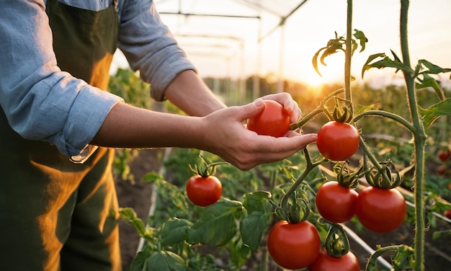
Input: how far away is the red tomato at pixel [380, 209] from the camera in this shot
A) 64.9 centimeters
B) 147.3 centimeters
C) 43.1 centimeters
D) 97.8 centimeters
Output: D
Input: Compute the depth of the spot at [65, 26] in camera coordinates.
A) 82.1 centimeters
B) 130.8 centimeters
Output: B
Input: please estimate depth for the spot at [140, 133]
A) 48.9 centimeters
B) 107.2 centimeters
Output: B
